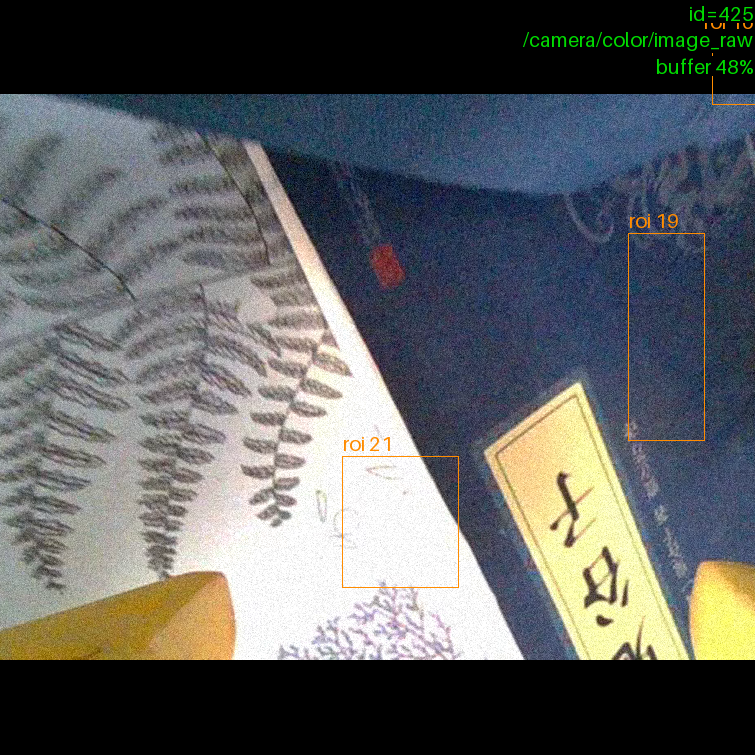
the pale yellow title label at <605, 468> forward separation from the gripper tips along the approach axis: 5.0 centimeters
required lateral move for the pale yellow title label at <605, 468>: right
